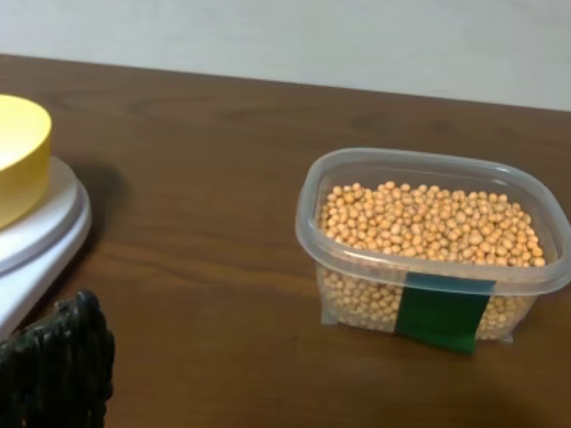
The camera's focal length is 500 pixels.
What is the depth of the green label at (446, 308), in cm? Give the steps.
Actual span ≈ 4.6 cm
Endpoints: (403, 297), (481, 318)
Span in the image = √((481 − 403)² + (318 − 297)²) = 81 px
Distance from the camera = focal length × actual span / span in the image = 500 × 4.6 / 81 = 28.4 cm
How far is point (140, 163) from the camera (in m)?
0.44
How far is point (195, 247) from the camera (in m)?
0.35
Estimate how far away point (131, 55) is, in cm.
60.6
